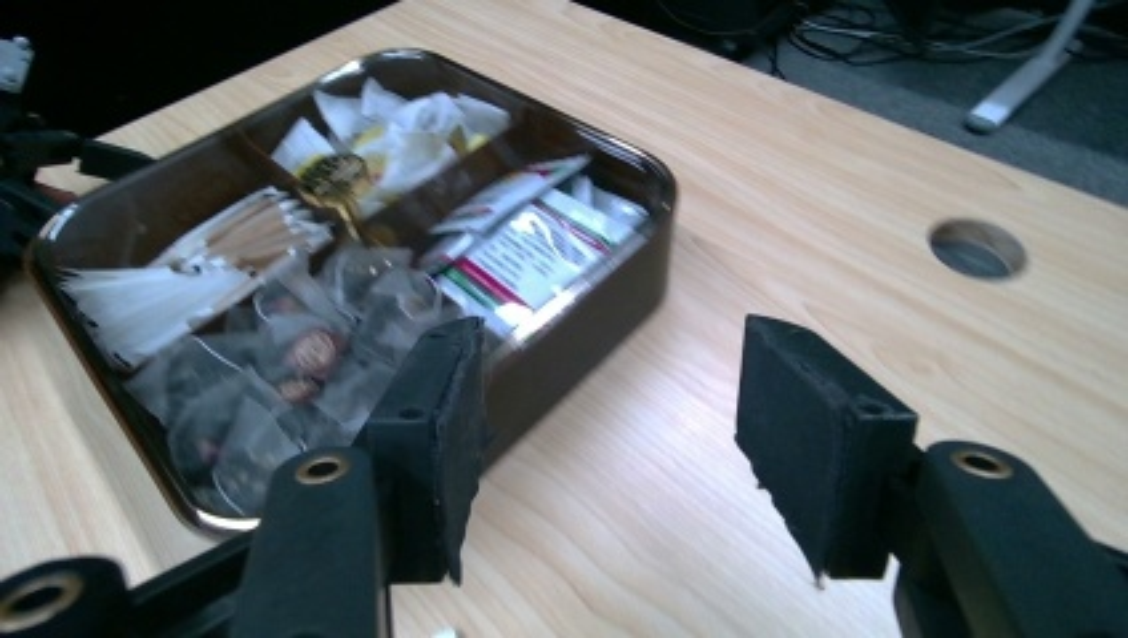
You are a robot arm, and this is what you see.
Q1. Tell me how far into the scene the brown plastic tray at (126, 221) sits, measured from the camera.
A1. ~32.0 cm.

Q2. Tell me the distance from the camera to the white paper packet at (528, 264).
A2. ~27.2 cm.

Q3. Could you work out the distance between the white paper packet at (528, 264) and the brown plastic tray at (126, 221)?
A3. ~23.4 cm.

